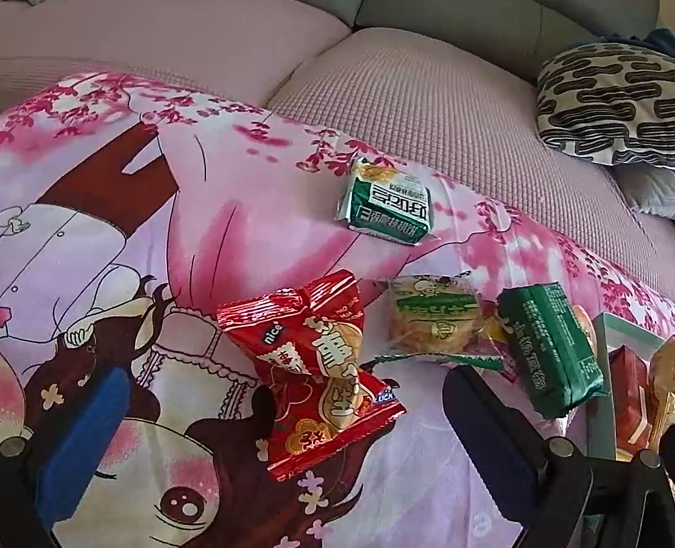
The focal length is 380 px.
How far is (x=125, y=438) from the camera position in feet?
0.460

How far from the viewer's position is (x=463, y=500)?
0.534 ft

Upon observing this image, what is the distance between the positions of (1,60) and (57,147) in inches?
17.42

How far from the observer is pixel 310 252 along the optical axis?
0.233 meters

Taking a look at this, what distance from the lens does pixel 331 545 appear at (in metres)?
0.138

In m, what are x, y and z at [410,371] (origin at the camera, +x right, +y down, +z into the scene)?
(0.041, 0.054, 0.201)

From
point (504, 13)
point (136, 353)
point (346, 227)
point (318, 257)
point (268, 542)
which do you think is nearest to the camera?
point (268, 542)

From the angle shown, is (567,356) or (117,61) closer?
(567,356)

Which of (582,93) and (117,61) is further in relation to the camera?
(582,93)

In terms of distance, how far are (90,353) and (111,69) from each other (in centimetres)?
38.6

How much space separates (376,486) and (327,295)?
0.317 ft

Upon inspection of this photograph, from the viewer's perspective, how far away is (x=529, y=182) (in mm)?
379

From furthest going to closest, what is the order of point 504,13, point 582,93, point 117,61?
1. point 504,13
2. point 582,93
3. point 117,61

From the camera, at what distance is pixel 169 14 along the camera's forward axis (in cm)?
48.2

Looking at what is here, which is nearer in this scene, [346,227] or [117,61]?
[346,227]

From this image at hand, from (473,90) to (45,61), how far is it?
0.637 metres

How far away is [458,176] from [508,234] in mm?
89

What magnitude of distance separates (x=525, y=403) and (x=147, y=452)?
19.8cm

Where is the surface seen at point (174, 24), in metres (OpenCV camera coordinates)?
(-0.245, -0.400, 0.456)

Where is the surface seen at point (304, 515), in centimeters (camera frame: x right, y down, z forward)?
(-1.1, 10.9, 14.4)

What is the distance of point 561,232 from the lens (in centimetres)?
36.0

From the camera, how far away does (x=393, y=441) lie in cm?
17.6

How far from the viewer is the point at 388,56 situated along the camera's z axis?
0.523 metres
